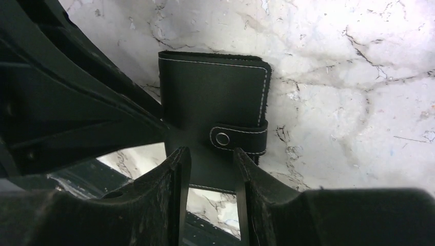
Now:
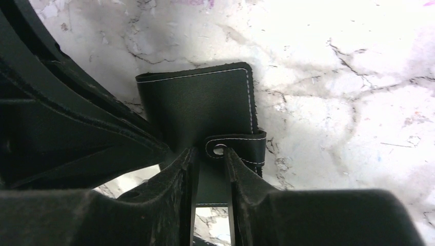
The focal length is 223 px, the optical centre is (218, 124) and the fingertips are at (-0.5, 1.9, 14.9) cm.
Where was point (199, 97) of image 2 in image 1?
[217, 85]
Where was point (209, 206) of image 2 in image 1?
[217, 191]
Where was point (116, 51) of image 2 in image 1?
[142, 36]
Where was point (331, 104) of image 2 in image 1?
[344, 94]
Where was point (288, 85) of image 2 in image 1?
[302, 74]
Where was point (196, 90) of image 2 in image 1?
[215, 78]
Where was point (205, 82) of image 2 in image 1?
[226, 73]
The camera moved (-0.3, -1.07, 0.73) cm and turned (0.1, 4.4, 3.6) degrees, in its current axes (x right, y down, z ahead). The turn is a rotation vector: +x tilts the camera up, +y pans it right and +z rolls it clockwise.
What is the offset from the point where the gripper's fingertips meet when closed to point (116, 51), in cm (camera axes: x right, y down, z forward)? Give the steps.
Same point in image 1: (142, 36)
Lens distortion: small
With the camera's turn undone = (142, 36) rotated by (-0.1, -4.4, -3.6) degrees = (117, 39)
Disparity in y = 39 - 51 = -12 px
Pixels from centre = 39 - 124 = -85 px
Depth = (focal length · move down - pixels from centre · move ahead) / disparity = (223 · (-1.07) - (-85) · 0.73) / (-12) = (-238.61 - (-62.05)) / (-12) = -176.56 / (-12) = 14.7 cm
Right of the camera = (x - centre x) · depth / focal length = (116 - 218) · 14.7 / 223 = -6.7 cm
Down from the camera = (y - centre y) · depth / focal length = (51 - 124) · 14.7 / 223 = -4.8 cm
From the fingertips = (right, down, depth) - fingertips = (-6.7, -4.8, 14.7) - (-0.5, 1.9, 14.9) = (-6.2, -6.7, -0.2) cm
Between the fingers? no
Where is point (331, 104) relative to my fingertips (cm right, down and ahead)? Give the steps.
Same point in image 1: (344, 94)
Lens distortion: small
With the camera's turn undone = (344, 94) rotated by (-0.1, -4.4, -3.6) degrees = (320, 89)
Disparity in y = 89 - 104 = -15 px
Pixels from centre = 89 - 124 = -35 px
Depth = (focal length · move down - pixels from centre · move ahead) / disparity = (223 · (-1.07) - (-35) · 0.73) / (-15) = (-238.61 - (-25.55)) / (-15) = -213.06 / (-15) = 14.2 cm
Right of the camera = (x - centre x) · depth / focal length = (331 - 218) · 14.2 / 223 = 7.2 cm
Down from the camera = (y - centre y) · depth / focal length = (104 - 124) · 14.2 / 223 = -1.3 cm
From the fingertips = (right, down, depth) - fingertips = (7.2, -1.3, 14.2) - (-0.5, 1.9, 14.9) = (7.7, -3.2, -0.7) cm
Between the fingers? no
